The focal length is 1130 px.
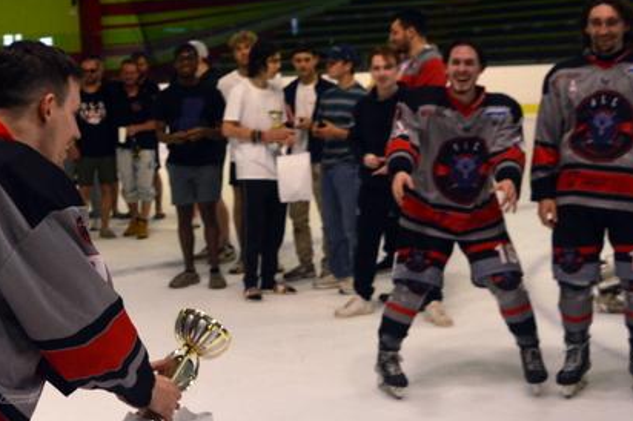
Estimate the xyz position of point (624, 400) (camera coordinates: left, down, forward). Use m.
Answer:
(-1.17, 0.74, 4.56)

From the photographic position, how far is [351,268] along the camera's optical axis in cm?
677

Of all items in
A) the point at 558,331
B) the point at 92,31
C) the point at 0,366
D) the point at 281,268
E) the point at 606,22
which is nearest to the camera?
the point at 0,366

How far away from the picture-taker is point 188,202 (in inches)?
272

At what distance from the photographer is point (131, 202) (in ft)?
30.1

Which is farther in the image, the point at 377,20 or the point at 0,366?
the point at 377,20

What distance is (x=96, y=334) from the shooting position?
1.73 m

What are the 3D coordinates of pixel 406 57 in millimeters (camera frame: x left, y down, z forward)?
(-413, -721, 5480)

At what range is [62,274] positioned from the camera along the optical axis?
1.69 metres

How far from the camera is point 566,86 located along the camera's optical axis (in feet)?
14.7

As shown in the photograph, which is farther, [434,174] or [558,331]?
[558,331]

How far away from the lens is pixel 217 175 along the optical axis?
6815mm

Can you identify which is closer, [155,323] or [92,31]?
[155,323]

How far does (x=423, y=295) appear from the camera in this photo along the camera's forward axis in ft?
15.1

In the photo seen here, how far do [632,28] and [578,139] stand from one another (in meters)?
0.45

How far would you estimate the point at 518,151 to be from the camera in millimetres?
4486

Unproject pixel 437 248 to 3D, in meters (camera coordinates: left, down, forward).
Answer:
(-0.46, 0.15, 4.54)

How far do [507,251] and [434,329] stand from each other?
1.40 metres

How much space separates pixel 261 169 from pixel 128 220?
4.08 m

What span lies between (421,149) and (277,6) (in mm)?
22049

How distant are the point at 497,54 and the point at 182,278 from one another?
15.0 m

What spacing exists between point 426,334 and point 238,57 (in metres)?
2.03

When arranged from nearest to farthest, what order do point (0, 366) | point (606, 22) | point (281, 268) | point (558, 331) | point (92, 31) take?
point (0, 366) → point (606, 22) → point (558, 331) → point (281, 268) → point (92, 31)
